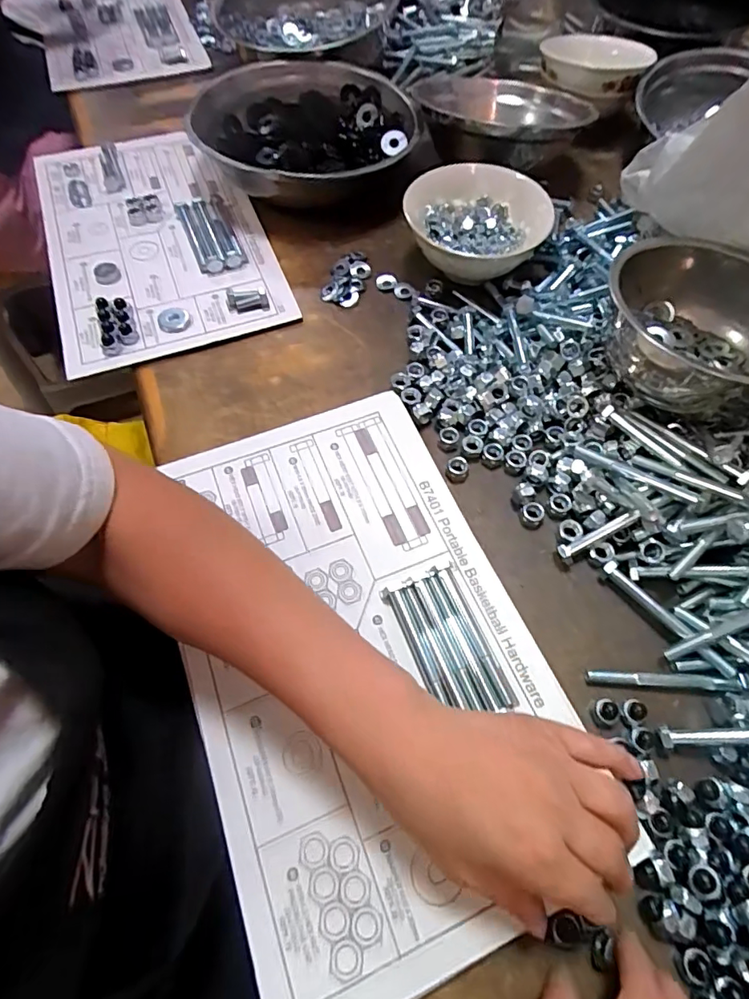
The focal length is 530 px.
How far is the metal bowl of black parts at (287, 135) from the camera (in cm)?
60.3
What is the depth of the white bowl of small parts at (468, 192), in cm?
53.7
